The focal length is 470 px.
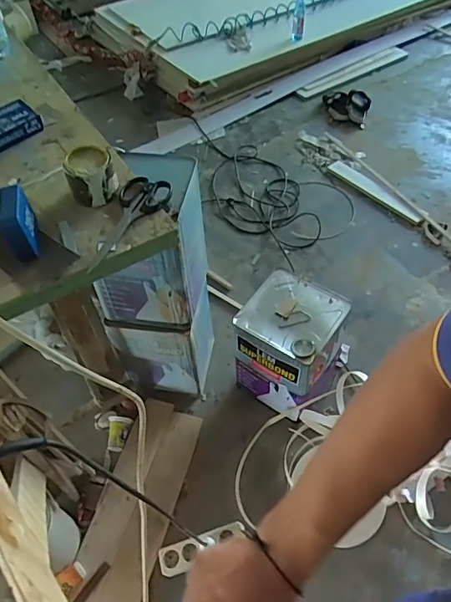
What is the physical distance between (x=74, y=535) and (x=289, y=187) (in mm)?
1531

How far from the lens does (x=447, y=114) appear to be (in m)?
2.315

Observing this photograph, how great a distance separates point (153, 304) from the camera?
1.129 metres

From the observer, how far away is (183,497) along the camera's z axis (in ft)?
4.146

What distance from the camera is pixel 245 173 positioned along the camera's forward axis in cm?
206.3

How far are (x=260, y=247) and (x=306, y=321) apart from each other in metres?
0.679

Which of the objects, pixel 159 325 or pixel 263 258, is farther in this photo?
pixel 263 258

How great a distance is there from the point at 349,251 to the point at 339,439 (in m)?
1.475

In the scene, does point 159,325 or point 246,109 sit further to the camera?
point 246,109

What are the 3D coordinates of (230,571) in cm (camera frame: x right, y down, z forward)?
(0.4, 22.2, 38.5)

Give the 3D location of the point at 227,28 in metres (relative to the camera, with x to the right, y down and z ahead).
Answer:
(0.012, -1.500, 2.583)

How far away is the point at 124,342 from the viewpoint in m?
1.280

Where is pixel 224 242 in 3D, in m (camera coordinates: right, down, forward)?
(-0.005, -0.231, 1.866)

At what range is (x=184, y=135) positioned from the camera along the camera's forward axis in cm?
231.7

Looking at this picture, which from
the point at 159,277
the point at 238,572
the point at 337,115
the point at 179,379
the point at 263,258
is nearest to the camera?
the point at 238,572

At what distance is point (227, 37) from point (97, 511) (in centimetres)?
243.6

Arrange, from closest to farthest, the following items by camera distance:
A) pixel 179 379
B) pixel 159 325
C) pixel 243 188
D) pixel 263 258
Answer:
pixel 159 325, pixel 179 379, pixel 263 258, pixel 243 188

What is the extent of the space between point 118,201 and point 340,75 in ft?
7.349

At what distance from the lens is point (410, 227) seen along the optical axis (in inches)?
72.56

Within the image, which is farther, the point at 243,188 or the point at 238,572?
the point at 243,188

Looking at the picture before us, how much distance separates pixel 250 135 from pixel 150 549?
1825 millimetres

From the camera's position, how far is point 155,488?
1253mm

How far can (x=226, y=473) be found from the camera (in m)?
1.329
